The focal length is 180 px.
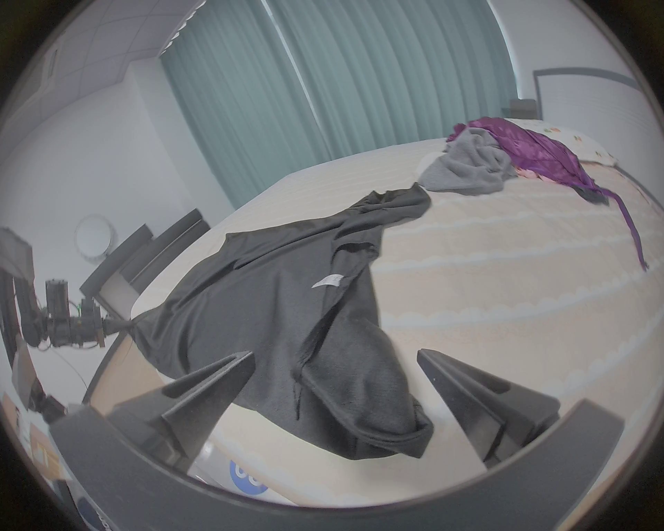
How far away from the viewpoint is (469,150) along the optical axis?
0.258m

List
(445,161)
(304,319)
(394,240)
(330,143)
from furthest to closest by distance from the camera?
(330,143), (445,161), (394,240), (304,319)

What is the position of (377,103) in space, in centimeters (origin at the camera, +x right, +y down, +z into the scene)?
(35.4, -125.2, 106.7)

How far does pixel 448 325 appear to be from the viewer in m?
0.136

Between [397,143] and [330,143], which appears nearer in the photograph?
[397,143]

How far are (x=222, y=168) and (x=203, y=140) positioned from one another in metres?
0.446

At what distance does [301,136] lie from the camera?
1426mm

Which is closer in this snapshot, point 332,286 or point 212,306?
point 332,286

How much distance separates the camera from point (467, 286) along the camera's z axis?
0.510 ft

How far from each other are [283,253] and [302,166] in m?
1.656

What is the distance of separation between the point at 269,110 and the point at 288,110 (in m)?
0.205

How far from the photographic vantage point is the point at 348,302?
0.581 feet

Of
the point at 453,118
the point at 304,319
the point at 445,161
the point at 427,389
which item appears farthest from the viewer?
the point at 453,118

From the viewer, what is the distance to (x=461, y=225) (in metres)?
0.222

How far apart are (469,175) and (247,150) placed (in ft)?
7.051

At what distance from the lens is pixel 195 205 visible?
186.0 centimetres

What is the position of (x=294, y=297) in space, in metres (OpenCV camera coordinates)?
(-0.047, 0.040, 0.221)

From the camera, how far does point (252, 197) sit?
2115mm

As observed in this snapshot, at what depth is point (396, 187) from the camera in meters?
0.389

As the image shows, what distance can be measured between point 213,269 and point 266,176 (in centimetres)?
185.8

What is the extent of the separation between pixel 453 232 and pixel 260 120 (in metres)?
2.006

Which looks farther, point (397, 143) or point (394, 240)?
point (397, 143)

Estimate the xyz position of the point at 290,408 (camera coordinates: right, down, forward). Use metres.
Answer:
(-0.033, 0.114, 0.118)
